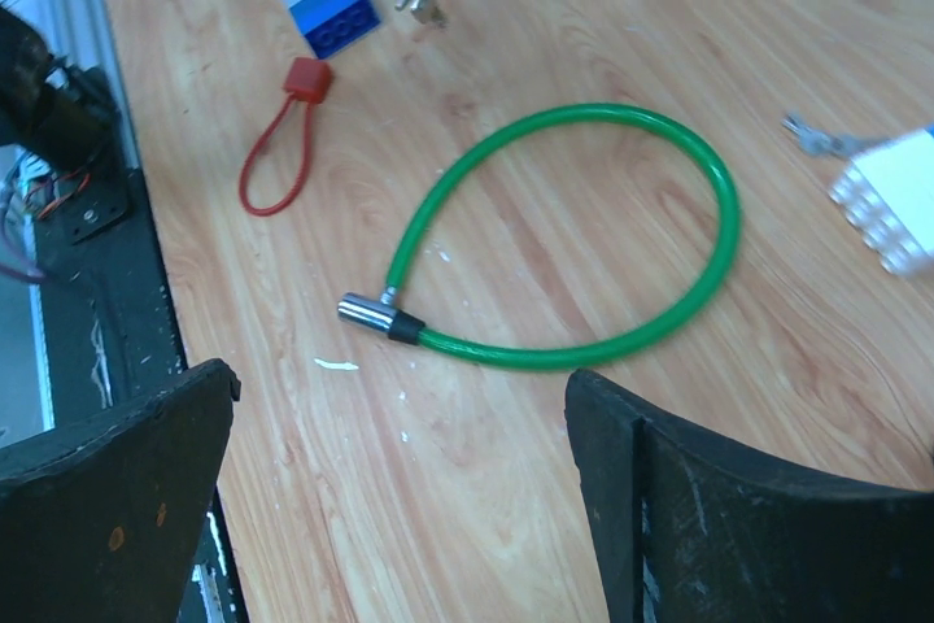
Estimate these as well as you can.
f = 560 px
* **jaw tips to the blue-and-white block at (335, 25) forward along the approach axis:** 39.9 centimeters.
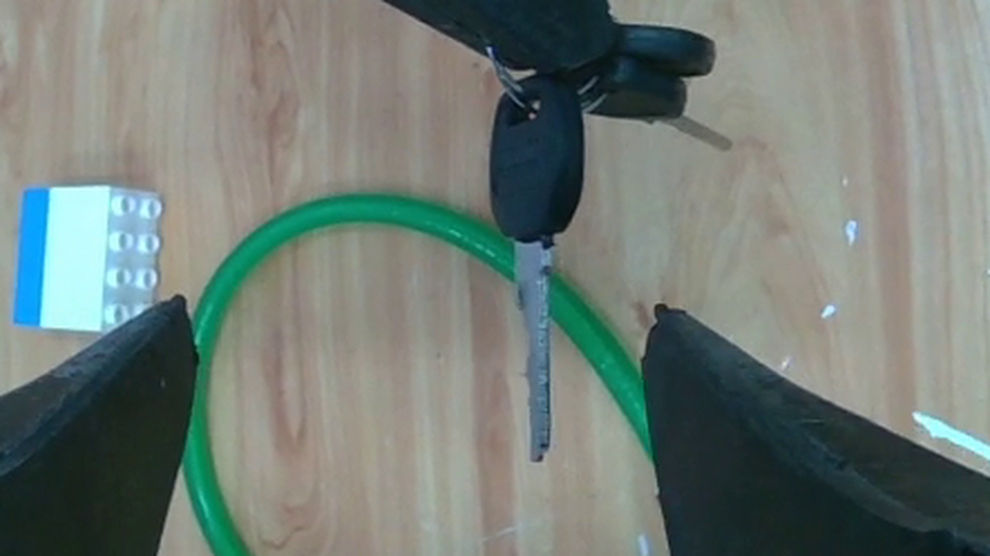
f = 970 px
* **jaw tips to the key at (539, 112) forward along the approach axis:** 1.6 centimeters.
